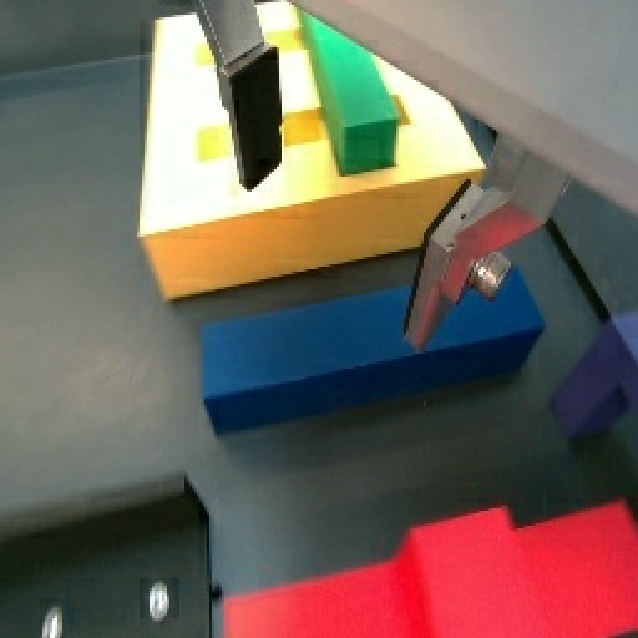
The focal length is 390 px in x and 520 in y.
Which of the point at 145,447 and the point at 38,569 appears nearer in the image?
the point at 38,569

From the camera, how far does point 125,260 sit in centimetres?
30.6

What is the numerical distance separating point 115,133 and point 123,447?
0.850ft

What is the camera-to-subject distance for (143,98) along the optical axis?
1.350 ft

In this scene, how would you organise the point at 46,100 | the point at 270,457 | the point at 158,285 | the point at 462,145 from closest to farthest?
1. the point at 270,457
2. the point at 462,145
3. the point at 158,285
4. the point at 46,100

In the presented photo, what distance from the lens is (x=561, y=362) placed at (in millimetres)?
256

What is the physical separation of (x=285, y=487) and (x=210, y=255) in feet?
0.409

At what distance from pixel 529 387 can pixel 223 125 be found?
0.256m

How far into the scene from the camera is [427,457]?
0.752 feet

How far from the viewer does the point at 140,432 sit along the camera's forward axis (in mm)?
240

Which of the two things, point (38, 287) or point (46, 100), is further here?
point (46, 100)

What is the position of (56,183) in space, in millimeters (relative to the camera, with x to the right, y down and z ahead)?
(-233, -93, 351)

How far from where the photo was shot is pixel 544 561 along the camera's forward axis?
14.1 cm

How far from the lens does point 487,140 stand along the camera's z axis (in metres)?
0.363

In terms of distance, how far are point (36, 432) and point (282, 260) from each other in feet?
0.586

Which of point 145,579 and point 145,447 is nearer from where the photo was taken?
point 145,579

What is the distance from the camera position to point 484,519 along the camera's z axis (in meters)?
0.117

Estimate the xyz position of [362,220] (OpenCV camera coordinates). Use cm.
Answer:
(3.5, -5.1, 27.1)

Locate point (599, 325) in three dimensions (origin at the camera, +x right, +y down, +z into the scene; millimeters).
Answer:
(201, 3, 269)

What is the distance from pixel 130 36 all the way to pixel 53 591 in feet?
1.421

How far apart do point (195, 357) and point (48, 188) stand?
210 mm

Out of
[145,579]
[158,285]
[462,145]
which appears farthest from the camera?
[158,285]

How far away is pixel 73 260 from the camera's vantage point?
307 mm
